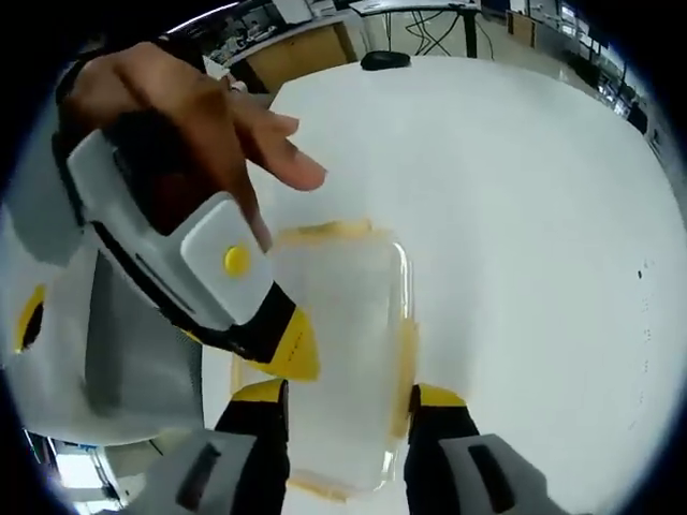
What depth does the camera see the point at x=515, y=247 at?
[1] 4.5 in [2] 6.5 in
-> 2
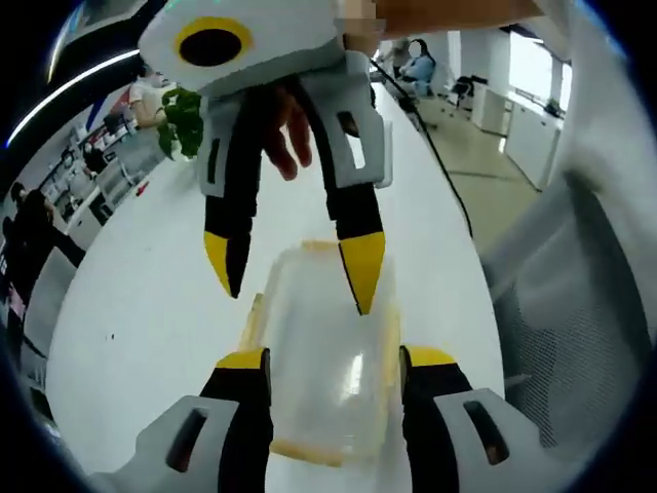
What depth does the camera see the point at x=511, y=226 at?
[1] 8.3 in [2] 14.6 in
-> 1
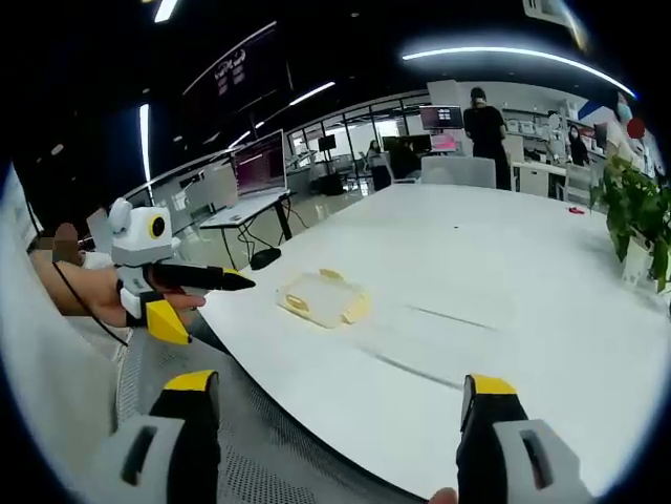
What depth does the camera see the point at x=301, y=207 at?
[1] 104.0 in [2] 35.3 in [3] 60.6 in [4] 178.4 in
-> 4
